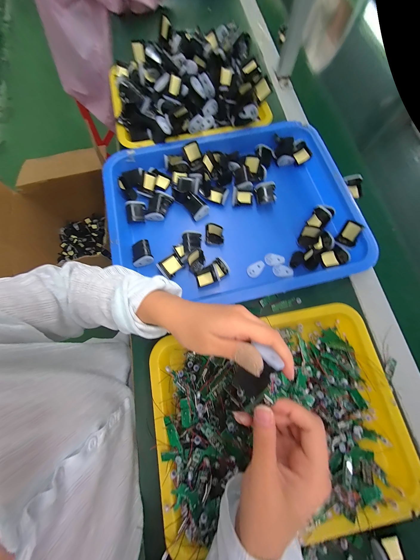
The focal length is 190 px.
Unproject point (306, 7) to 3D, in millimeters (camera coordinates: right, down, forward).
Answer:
(192, -544, 379)

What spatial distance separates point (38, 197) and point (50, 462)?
41.27 inches

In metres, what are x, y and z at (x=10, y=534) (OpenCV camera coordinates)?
(-0.126, 0.161, 0.120)

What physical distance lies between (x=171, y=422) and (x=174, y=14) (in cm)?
114.3

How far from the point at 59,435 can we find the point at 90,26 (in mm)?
1063

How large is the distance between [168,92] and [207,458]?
0.60m

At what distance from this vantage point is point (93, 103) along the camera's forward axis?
31.12 inches

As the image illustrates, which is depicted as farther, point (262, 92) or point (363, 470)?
point (262, 92)

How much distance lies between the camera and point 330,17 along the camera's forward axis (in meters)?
1.25

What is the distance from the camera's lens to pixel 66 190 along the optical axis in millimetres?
865

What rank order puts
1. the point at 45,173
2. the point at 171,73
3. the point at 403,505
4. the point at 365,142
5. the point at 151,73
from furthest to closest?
the point at 45,173 → the point at 365,142 → the point at 151,73 → the point at 171,73 → the point at 403,505

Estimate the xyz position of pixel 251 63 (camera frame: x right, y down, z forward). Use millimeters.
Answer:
(84, -431, 378)

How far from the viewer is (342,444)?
0.813 ft

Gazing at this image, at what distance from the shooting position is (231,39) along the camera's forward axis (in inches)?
15.22

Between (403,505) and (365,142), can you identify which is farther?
(365,142)

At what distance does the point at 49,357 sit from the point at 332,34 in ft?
7.72

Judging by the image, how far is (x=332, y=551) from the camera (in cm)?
24.0

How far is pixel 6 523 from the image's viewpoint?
122mm

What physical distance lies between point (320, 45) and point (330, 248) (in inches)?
79.43

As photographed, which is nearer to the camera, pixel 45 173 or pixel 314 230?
pixel 314 230

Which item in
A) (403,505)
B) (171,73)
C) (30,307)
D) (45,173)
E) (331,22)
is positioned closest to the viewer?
(30,307)

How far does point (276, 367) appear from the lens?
160mm

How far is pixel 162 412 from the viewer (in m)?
0.26
